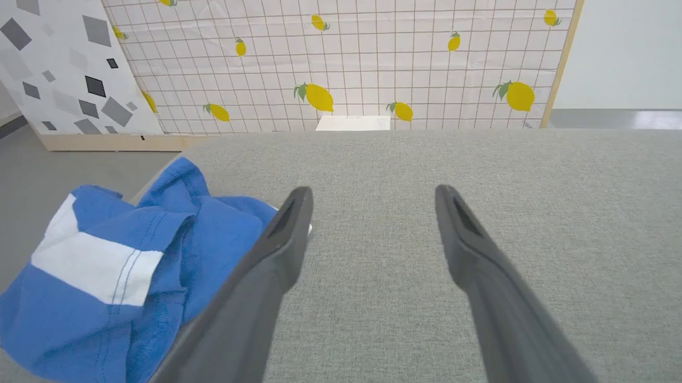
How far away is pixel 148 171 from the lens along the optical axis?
3.563 ft

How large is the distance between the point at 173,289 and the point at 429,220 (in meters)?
0.21

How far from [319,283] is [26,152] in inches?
65.18

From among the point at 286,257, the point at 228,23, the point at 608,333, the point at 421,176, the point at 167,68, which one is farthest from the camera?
the point at 167,68

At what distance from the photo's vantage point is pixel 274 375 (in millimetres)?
210

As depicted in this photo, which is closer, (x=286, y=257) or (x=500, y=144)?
(x=286, y=257)

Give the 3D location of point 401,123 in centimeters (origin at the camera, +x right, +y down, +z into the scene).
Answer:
(18.8, -21.7, 96.0)

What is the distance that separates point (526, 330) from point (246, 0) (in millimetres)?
943

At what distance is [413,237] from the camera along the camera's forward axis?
278mm

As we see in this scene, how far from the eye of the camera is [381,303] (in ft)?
0.77

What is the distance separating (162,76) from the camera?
0.96 meters

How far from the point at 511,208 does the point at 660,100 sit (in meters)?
1.19

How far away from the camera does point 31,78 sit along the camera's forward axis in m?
1.03

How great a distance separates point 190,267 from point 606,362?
28.5 centimetres

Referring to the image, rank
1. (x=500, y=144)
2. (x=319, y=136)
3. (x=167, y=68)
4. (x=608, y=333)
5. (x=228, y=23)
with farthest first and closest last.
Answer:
(x=167, y=68) → (x=228, y=23) → (x=319, y=136) → (x=500, y=144) → (x=608, y=333)

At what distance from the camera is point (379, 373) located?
0.20 meters

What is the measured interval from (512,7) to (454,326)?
815mm

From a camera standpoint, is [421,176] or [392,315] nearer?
[392,315]

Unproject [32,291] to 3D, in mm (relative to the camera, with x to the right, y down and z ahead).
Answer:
(-211, 69, 217)

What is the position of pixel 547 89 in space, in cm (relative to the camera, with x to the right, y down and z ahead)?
(58.2, -29.0, 82.1)

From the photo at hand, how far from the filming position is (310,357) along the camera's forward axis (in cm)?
21.5

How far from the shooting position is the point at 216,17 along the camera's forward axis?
0.83 m

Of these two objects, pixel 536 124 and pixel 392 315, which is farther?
pixel 536 124
